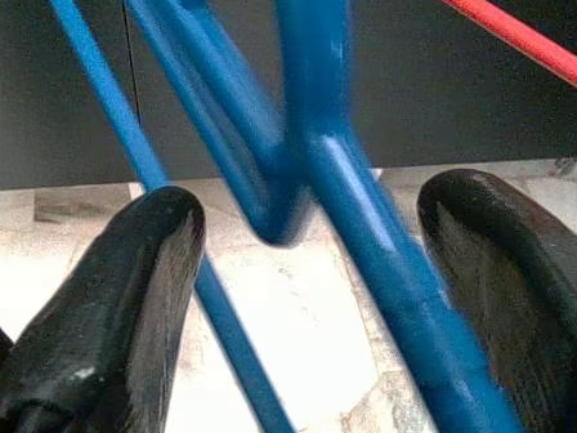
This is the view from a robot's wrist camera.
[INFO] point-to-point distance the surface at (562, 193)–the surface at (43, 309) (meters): 1.227
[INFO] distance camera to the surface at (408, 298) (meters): 0.069
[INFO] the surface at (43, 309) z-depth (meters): 0.061
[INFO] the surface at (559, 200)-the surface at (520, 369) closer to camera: surface at (520, 369)
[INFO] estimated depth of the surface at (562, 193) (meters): 1.131
